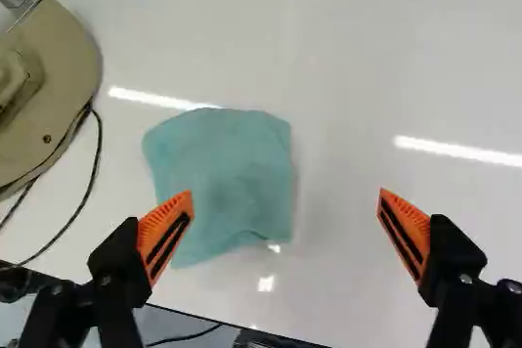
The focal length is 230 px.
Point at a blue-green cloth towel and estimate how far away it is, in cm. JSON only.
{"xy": [225, 179], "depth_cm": 24.5}
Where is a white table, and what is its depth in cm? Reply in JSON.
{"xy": [353, 38], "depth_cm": 37.1}
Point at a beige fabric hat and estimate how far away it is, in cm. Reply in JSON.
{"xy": [43, 96], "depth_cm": 33.7}
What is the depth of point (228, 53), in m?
0.375
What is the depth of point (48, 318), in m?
0.088
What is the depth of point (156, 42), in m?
0.390
